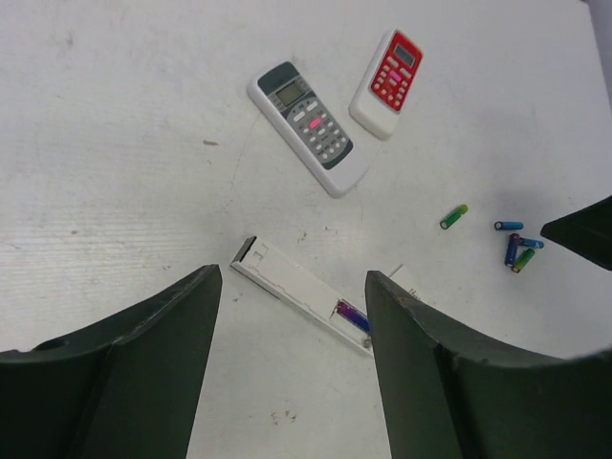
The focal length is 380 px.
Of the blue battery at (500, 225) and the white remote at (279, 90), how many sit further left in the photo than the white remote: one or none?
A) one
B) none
B)
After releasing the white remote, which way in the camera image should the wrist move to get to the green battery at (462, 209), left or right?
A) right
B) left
A)
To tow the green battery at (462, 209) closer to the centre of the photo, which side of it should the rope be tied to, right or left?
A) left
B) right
A)
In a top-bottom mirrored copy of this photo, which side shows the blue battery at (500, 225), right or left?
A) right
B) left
A)
